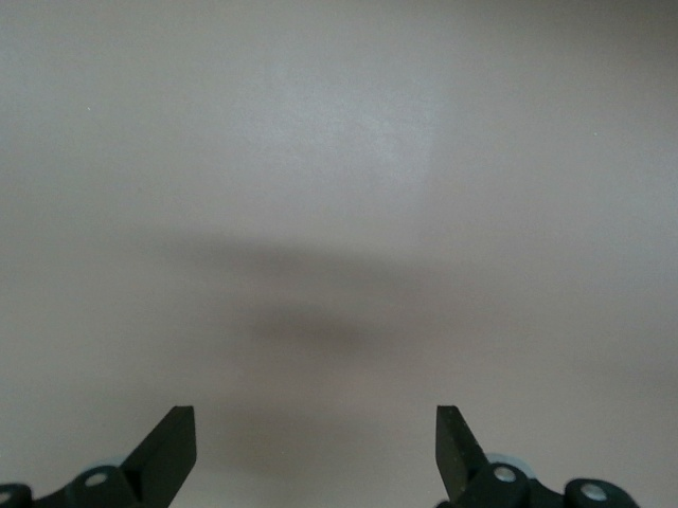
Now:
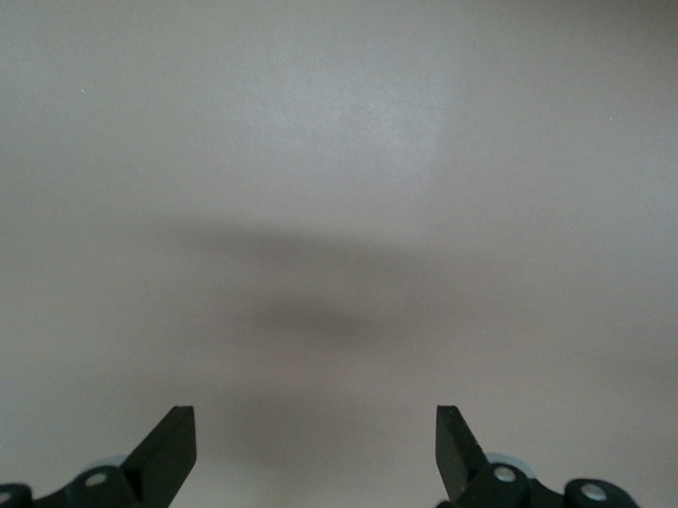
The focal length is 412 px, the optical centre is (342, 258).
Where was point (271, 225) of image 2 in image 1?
[270, 237]
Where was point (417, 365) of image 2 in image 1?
[413, 373]
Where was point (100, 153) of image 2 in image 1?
[104, 168]
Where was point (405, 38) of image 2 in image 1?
[397, 58]
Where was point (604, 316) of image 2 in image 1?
[594, 325]
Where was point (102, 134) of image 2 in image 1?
[106, 150]
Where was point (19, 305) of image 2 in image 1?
[23, 315]
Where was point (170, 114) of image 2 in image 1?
[172, 131]
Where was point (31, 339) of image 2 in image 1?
[33, 348]
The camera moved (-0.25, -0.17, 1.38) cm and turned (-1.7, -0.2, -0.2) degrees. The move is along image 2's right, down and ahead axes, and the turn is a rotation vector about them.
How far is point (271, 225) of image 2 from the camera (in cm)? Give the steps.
Same point in image 1: (270, 237)
Lens distortion: small
With the camera's turn undone = (270, 237) rotated by (1.7, 0.2, 0.2) degrees = (271, 224)
Shift in y = 224 − 225 = -1 px, too small to triangulate
Depth ≈ 46.2 cm
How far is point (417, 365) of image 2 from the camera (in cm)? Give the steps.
Same point in image 1: (413, 373)
Lens distortion: small
With the camera's turn undone = (413, 373) rotated by (1.7, 0.2, 0.2) degrees = (414, 360)
Shift in y = 360 − 365 = -5 px, too small to triangulate
Depth ≈ 50.1 cm
